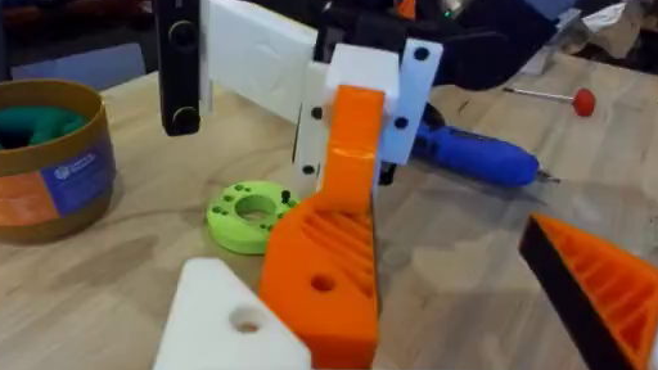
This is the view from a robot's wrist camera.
| the screwdriver near (480,158)–the point at (405,204) distance | 9.7 centimetres. |
| lens-to-lime-green disc near (247,216) distance | 44.1 centimetres. |
| the screwdriver near (480,158) z distance from camera | 50.3 centimetres. |
| the point at (359,71) / the bucket near (16,158) distance | 27.8 centimetres. |
| the bucket near (16,158) distance from lens | 33.8 centimetres. |
